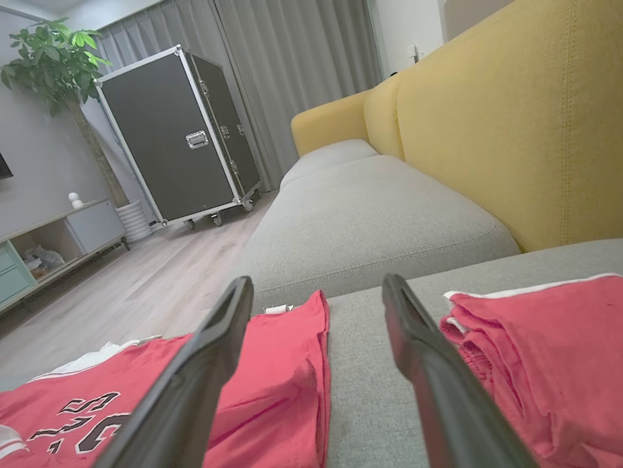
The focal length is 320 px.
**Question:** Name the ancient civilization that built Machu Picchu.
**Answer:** The Inca civilization built Machu Picchu.

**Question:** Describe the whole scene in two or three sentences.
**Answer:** Red clothing with white trim lies on the grey seat of a sofa with a yellow backrest, seen between two dark gripper fingers. Behind the sofa's far end, a large black case with metal edges stands on wheels in front of grey curtains. A tall potted plant and a low cabinet are on the left, on a wood-look floor.

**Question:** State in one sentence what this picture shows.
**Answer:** A gripper is held over a grey and yellow sofa with red clothes on it, in a room with a plant, a low cabinet and a large black case.

**Question:** The yellow backrest at <579, 123> closer than the jersey at <260, 377>?
**Answer:** Nope.

